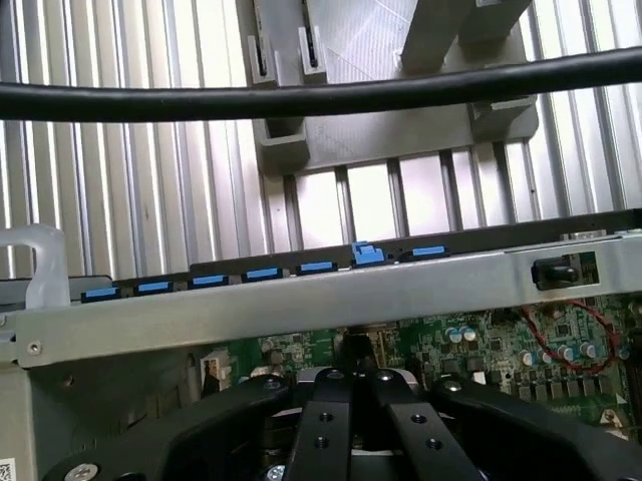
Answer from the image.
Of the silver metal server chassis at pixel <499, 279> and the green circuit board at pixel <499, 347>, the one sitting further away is the green circuit board.
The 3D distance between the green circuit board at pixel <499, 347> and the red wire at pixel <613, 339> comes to 7.5 centimetres.
